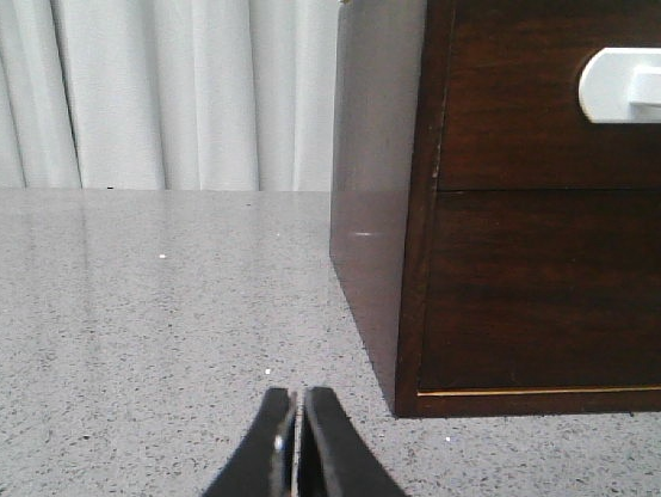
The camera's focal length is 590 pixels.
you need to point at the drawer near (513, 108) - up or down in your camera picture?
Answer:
Up
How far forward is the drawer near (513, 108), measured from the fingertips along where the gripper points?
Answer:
15.7 cm
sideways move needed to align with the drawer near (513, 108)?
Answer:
9.3 cm to the right
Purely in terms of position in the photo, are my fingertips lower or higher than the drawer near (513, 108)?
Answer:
Lower
